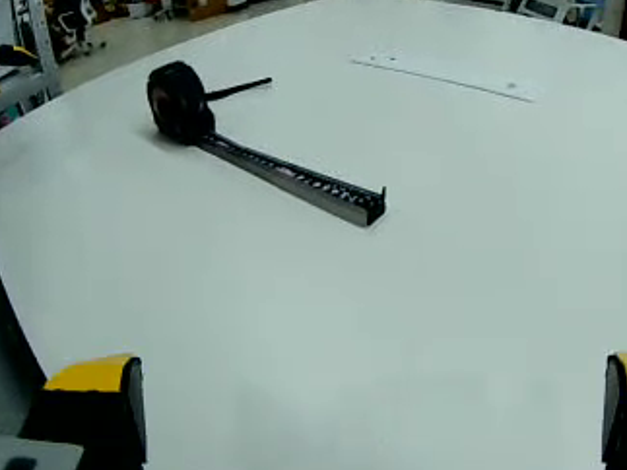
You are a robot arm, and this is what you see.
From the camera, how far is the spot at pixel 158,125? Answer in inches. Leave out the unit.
18.6

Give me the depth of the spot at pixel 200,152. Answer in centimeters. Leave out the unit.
43.4

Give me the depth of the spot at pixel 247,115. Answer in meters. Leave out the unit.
0.490

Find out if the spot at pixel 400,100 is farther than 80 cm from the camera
nope

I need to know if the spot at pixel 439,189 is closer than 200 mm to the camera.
nope

